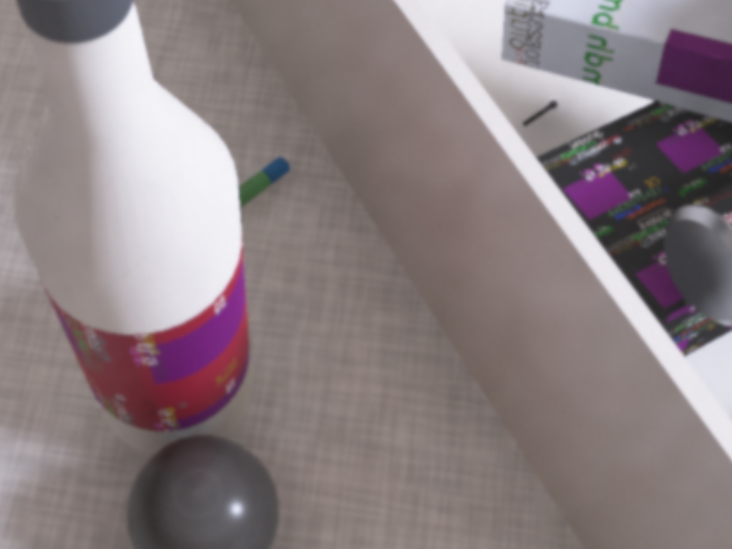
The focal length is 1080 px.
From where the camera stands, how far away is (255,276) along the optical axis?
560 millimetres

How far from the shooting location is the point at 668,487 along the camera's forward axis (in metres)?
0.40

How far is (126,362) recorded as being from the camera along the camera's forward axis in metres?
0.41

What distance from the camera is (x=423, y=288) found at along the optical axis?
553mm

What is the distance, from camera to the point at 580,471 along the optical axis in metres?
0.47

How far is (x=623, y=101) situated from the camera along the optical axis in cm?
62.0

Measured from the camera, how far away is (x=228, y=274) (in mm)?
387

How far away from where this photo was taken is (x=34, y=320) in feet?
1.77

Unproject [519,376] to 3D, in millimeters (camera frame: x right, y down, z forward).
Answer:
(68, 45, 487)

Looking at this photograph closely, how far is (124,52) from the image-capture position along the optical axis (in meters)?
0.28
